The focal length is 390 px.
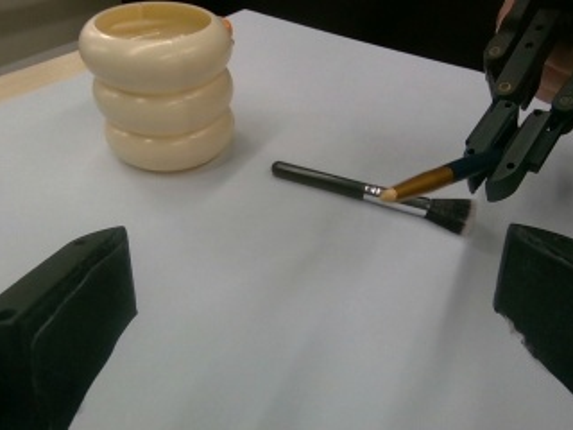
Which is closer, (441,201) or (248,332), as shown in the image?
(248,332)

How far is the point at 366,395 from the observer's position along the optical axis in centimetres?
18.9

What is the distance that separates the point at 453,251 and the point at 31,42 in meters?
1.630

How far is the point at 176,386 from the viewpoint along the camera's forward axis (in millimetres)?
186

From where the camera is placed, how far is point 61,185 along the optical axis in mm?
283

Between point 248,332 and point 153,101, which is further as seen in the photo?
point 153,101

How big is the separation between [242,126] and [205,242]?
144mm

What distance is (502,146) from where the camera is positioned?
179 mm

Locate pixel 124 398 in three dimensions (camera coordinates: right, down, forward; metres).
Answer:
(-0.076, 0.086, 0.179)

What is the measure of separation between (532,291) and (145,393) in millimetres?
170

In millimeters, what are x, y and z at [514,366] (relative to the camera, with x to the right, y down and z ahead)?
(120, 79, 206)

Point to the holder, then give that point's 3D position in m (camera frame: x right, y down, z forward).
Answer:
[158,85], at (-0.083, -0.084, 0.248)

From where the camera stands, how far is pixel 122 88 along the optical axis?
0.828ft

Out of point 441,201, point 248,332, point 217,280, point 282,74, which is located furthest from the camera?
point 282,74

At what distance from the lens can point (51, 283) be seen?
0.208ft

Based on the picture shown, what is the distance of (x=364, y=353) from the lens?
0.672 feet

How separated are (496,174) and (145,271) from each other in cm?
19.4

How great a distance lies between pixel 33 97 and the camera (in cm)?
37.3
